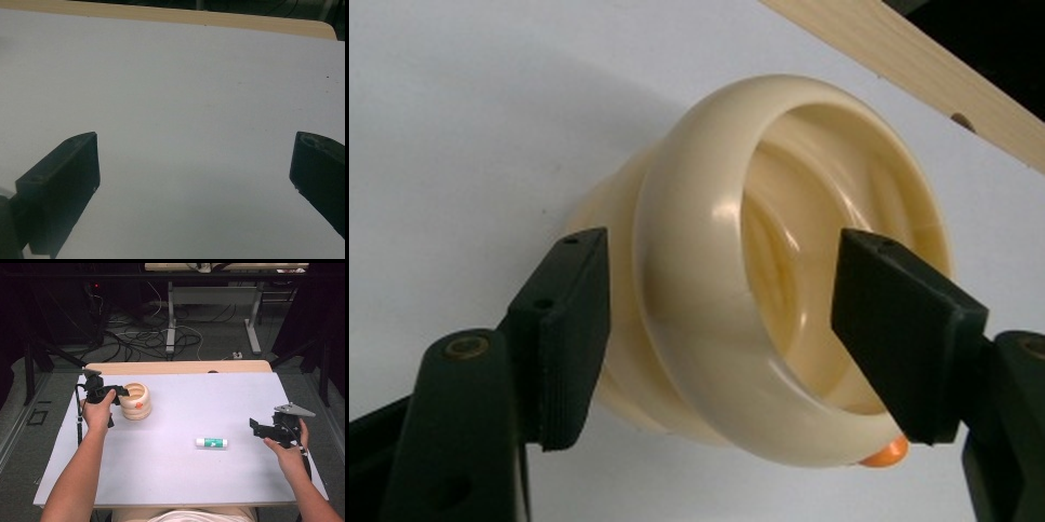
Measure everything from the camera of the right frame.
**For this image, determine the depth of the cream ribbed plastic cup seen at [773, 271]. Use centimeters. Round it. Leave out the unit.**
18

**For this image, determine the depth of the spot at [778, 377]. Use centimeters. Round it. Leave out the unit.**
10

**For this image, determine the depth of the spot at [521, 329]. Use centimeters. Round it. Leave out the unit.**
7

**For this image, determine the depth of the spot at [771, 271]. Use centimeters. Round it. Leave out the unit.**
18

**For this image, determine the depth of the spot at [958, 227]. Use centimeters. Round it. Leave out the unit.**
34

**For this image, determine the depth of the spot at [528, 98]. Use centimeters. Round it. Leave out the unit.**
18

